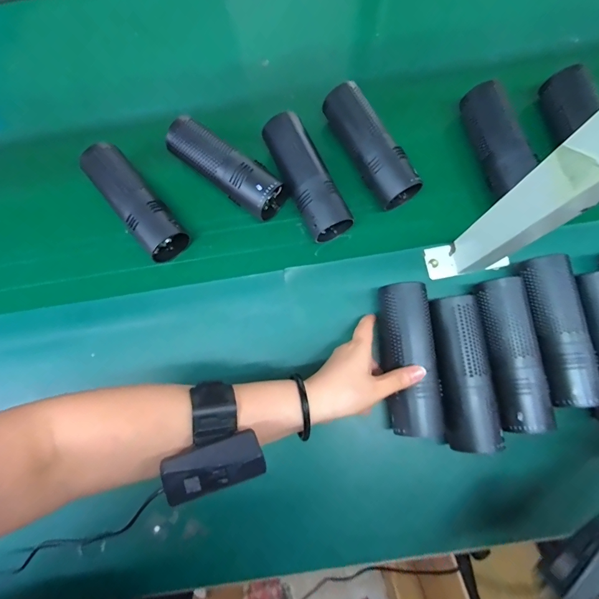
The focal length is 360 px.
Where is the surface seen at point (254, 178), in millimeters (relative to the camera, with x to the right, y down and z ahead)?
(-54, -146, 433)

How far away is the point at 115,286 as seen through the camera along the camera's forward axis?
19.42 inches

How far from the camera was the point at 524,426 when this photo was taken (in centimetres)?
36.2

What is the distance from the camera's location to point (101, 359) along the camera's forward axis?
1.464 feet

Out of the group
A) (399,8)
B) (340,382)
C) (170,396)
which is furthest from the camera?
(399,8)

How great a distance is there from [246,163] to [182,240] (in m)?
0.13

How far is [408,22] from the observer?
0.62 meters

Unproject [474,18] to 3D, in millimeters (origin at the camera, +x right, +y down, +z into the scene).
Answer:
(289, -462, 594)

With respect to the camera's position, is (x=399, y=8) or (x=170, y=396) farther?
(x=399, y=8)

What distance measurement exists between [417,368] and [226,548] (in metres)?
0.31

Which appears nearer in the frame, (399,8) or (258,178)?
(258,178)

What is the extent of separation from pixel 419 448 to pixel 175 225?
0.40 metres

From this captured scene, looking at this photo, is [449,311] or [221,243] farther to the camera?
[221,243]

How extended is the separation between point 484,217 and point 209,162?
0.32m

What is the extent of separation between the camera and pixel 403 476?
421 millimetres

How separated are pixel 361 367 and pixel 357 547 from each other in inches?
8.72

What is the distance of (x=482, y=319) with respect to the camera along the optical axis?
39.4 centimetres

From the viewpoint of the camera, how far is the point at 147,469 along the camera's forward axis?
0.27 metres

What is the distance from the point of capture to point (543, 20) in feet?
1.82

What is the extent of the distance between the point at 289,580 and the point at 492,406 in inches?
35.87

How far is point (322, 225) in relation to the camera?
0.43 meters

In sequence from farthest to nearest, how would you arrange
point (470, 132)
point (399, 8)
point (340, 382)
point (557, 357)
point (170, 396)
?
point (399, 8)
point (470, 132)
point (557, 357)
point (340, 382)
point (170, 396)

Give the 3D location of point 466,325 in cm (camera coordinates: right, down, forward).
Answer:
(17.9, 2.8, 38.8)
